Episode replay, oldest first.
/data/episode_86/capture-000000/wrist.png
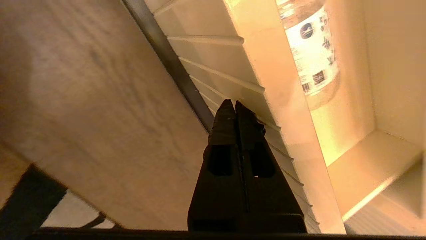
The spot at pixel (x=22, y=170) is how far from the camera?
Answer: 437 millimeters
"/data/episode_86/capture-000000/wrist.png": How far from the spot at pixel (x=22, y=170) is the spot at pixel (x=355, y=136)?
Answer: 620 millimeters
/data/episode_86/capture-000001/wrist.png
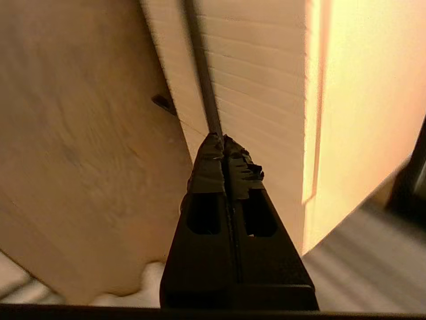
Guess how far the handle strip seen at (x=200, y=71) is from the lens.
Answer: 382 millimeters
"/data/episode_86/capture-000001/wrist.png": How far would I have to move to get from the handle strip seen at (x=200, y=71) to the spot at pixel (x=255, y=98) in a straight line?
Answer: 91 millimeters
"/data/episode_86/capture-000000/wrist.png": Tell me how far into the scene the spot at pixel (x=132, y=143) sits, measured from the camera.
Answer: 510 millimeters
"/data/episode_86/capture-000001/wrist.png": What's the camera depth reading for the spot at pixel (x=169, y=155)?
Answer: 760 millimeters
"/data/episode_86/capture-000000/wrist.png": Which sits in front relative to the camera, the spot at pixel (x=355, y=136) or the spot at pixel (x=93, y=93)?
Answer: the spot at pixel (x=355, y=136)
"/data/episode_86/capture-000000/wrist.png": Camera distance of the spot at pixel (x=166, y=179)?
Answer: 580 millimeters
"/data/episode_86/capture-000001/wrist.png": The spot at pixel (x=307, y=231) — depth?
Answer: 412 millimeters
